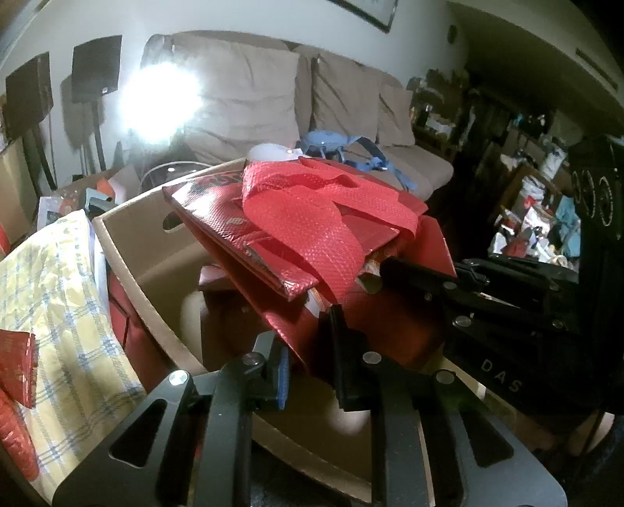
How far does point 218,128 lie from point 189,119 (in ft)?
0.345

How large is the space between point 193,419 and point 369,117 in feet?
4.858

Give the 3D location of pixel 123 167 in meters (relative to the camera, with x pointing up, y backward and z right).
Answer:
(0.260, -0.554, -0.585)

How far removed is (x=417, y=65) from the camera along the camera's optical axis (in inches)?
68.07

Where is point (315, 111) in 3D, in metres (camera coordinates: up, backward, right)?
(0.668, -1.020, 0.026)

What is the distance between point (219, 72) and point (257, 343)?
874 millimetres

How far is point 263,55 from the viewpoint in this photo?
0.704 meters

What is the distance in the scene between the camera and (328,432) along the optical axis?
18.5 cm

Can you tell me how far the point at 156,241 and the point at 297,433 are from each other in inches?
11.05

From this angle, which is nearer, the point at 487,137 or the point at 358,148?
the point at 358,148

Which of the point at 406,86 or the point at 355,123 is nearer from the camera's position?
the point at 355,123

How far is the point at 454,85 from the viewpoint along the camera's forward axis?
1941 millimetres

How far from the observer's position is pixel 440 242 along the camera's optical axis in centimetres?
13.5

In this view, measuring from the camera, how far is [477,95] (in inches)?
93.75

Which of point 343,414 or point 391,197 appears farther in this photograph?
point 343,414

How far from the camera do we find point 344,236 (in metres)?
0.093

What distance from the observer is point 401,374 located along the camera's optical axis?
0.067 meters

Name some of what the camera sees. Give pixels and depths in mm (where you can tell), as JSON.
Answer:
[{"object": "open cardboard box", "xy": [152, 249], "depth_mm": 270}, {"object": "checked cloth", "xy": [66, 296]}]
